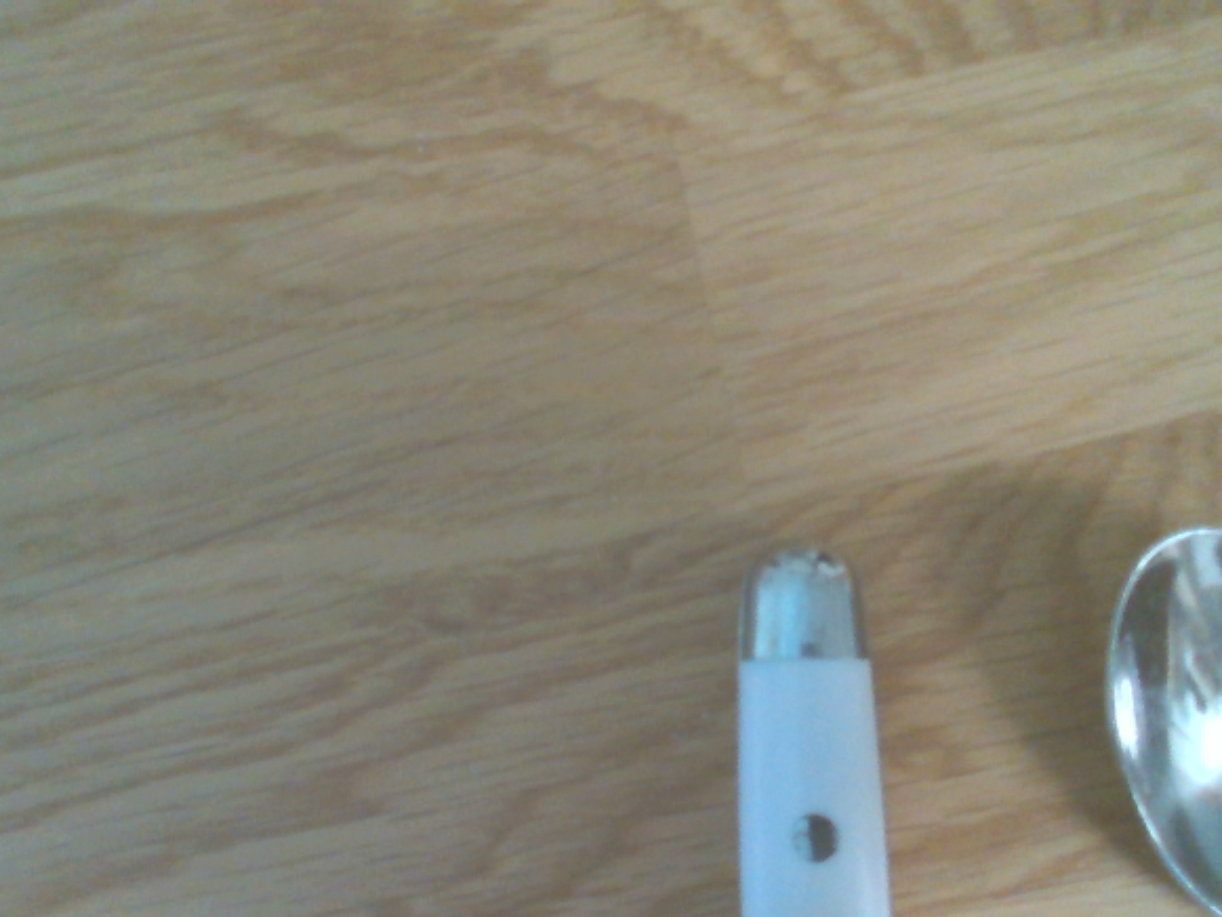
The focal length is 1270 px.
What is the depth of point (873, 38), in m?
0.17
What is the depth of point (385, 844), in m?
0.16
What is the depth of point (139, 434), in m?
0.17
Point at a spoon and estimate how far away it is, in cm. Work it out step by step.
Position in the image: (1164, 678)
Edges: (1164, 541), (1164, 861)
Size in pixels = 861 − 541 = 320 px
True size ≈ 3.6 cm
Depth = focal length × true size / size in pixels = 1270 × 3.6 / 320 = 14.3 cm
